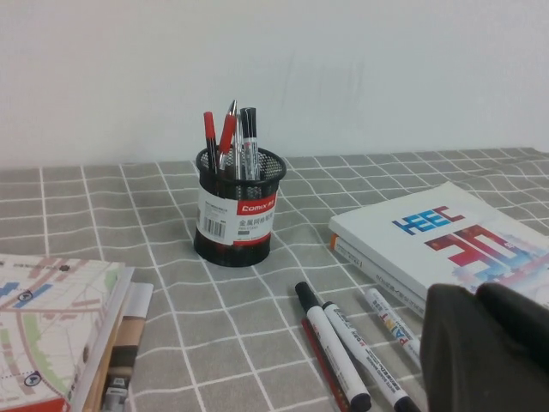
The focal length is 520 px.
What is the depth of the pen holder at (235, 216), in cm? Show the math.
Physical size: about 7.6 cm
Edges: (198, 206), (273, 208)
Size in the image = sqrt((273 - 198)^2 + (208 - 206)^2) = 75 px
Distance = focal length * physical size / size in the image = 520 * 7.6 / 75 = 52.7 cm
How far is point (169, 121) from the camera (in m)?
0.715
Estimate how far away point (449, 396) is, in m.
0.096
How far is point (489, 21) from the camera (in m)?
0.809
